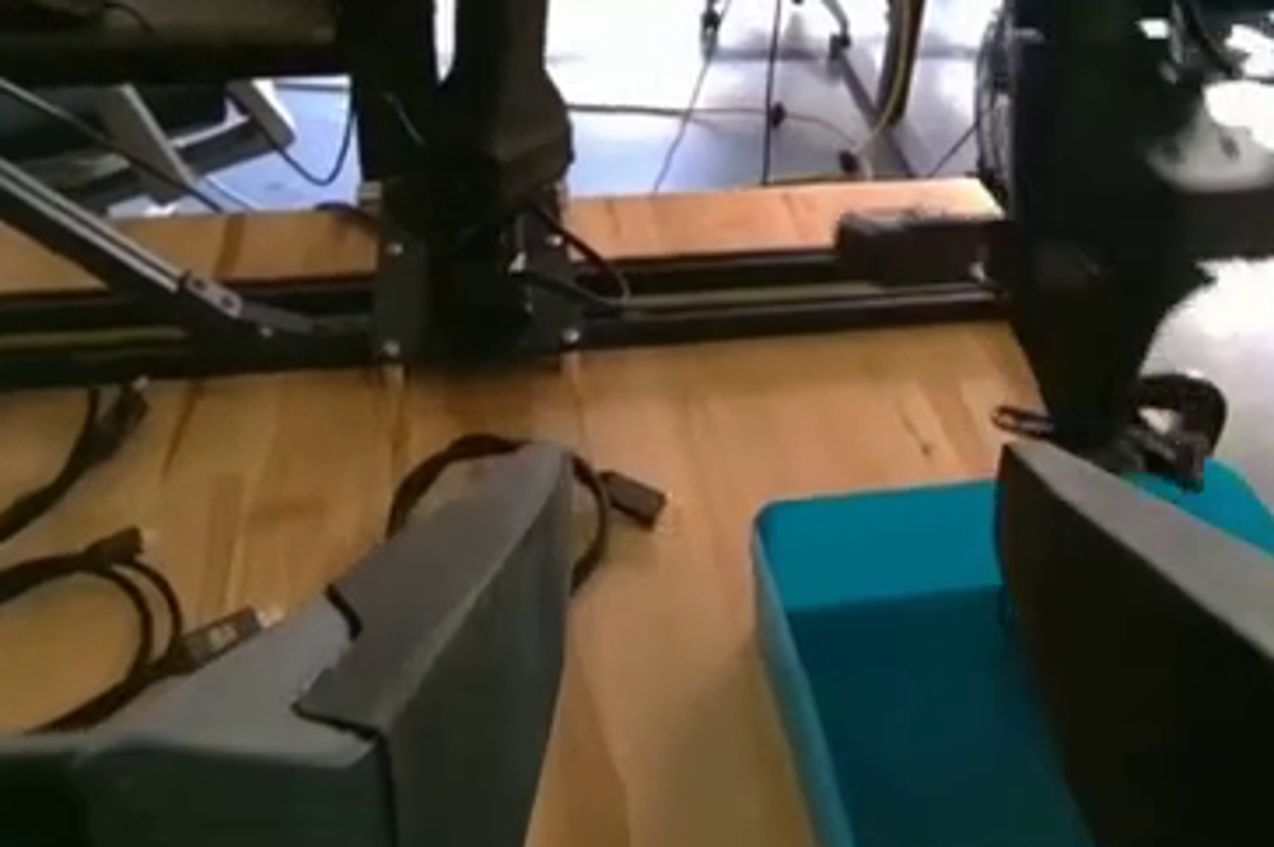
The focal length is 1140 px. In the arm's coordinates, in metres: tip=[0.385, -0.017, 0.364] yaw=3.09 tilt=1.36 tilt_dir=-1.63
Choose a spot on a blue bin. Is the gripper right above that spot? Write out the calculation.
Blue bin: pixel (946, 827)
Where the gripper would land: below the picture
Gap right in the picture ≈ 0.109 m
Gap up in the picture ≈ 0.199 m
Picture right, in the arm's axes = (cos(yaw), sin(yaw)) = (cos(3.09), sin(3.09)) = (-0.999, 0.052)
Picture up, in the arm's axes = (-sin(yaw), cos(yaw)) = (-0.052, -0.999)
Move = gap right × picture right + gap up × picture up = 0.109 × (-0.999, 0.052) + 0.199 × (-0.052, -0.999) = (-0.119, -0.193) m
Goal = tip + move = (0.385, -0.017) + (-0.119, -0.193) = (0.266, -0.210) m
Distance to move = √((-0.119)² + (-0.193)²) = 0.227 m
Lined up (within 0.02 m)? 0.227 ≥ 0.02, so no
